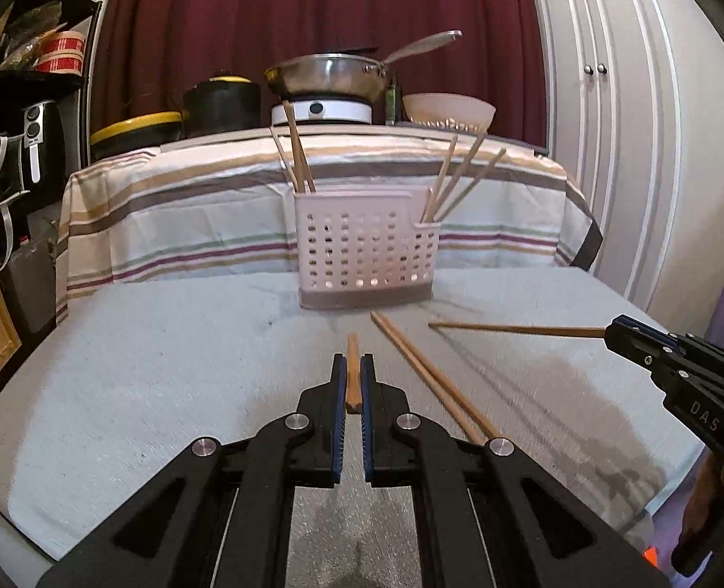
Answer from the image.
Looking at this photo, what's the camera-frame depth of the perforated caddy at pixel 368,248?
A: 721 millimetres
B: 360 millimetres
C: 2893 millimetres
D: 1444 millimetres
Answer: B: 360 millimetres
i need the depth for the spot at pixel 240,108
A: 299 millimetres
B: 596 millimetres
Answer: B: 596 millimetres
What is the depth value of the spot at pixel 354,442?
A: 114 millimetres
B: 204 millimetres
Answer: B: 204 millimetres
